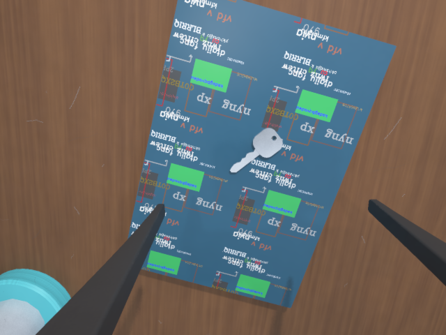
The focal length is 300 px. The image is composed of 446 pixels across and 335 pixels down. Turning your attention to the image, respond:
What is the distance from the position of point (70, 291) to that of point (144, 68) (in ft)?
0.755

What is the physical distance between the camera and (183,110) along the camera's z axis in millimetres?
238

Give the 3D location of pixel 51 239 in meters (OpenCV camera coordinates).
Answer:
(-0.164, 0.068, 0.287)

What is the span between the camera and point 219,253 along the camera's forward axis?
10.66 inches

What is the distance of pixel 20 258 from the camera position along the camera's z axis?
294mm

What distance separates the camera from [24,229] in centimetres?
28.6

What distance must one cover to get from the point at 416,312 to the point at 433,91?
209 millimetres

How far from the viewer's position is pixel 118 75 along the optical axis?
0.803 feet

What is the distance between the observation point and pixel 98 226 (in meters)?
0.282

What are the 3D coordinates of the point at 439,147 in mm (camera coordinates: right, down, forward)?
(180, -16, 250)

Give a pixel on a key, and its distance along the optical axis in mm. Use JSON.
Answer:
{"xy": [261, 147], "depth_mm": 241}

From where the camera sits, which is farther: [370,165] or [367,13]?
[370,165]

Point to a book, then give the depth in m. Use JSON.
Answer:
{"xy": [216, 125], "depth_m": 0.240}

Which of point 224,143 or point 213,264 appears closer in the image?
point 224,143

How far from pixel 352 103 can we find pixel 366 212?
100 mm

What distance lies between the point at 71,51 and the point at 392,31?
250 millimetres

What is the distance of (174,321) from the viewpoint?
0.306m

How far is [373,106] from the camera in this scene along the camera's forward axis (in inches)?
9.59

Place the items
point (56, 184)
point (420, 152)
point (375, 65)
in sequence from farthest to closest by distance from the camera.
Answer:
point (56, 184) > point (420, 152) > point (375, 65)
